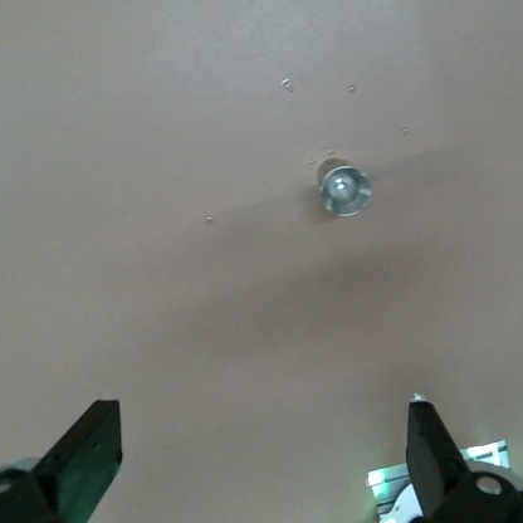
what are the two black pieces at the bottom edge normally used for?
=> they're normally used for grasping and holding things.
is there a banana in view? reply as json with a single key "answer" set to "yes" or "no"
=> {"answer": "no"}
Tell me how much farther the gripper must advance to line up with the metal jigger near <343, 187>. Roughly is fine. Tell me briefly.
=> 31 cm along the approach axis.
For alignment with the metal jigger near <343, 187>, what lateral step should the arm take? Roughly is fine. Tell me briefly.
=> Around 5 cm to the right.
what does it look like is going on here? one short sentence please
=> it looks like a gripper is over a surface with a small shiny round object on it, maybe about to pick it up.
